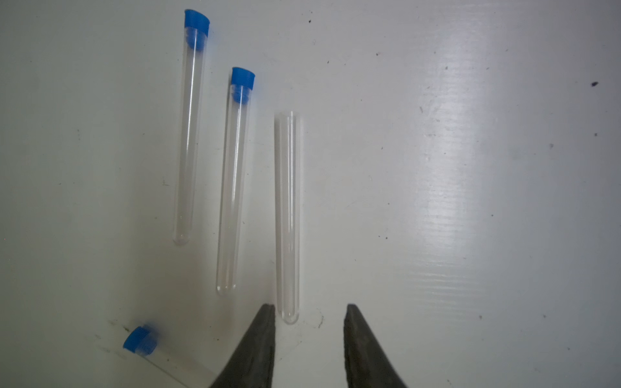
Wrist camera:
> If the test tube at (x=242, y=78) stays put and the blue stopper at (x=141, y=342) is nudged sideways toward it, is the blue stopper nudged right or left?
right
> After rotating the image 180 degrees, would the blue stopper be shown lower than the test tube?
no
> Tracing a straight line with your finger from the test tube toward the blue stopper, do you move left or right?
left
